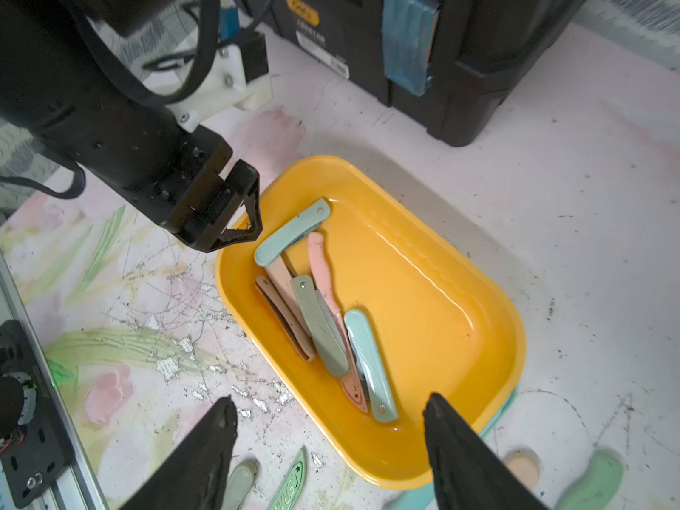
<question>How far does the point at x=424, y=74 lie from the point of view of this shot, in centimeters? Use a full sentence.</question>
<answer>The depth of the point at x=424, y=74 is 24 centimeters.</answer>
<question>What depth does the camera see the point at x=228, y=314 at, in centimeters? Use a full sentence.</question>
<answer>The camera sees the point at x=228, y=314 at a depth of 31 centimeters.</answer>
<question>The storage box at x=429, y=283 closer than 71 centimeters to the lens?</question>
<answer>yes</answer>
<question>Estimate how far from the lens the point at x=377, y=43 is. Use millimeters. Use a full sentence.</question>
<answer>The point at x=377, y=43 lies at roughly 254 millimeters from the camera.</answer>
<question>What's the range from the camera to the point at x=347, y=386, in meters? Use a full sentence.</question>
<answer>Looking through the camera, the point at x=347, y=386 is about 0.27 meters away.</answer>
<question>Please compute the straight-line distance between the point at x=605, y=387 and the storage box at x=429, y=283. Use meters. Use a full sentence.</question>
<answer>The distance from the point at x=605, y=387 to the storage box at x=429, y=283 is 0.16 meters.</answer>
